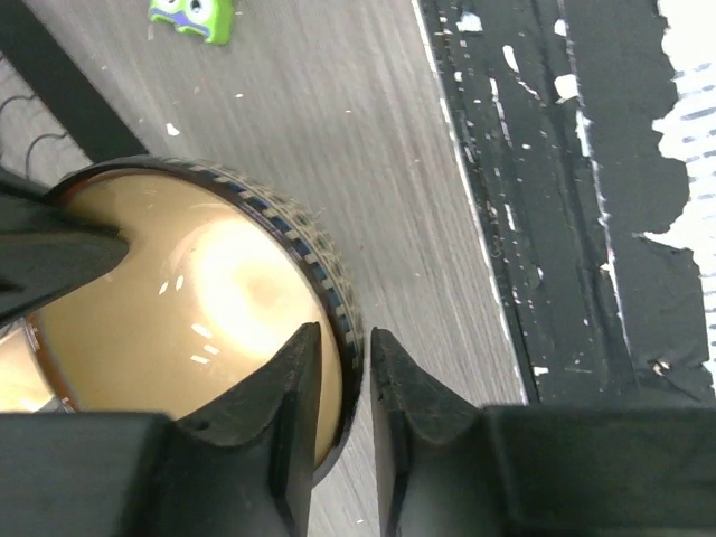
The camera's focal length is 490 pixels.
Input: Euclidean distance, fingertips → the tan bowl at x=151, y=340? Tell me briefly.
Output: Looks like 7.9cm.
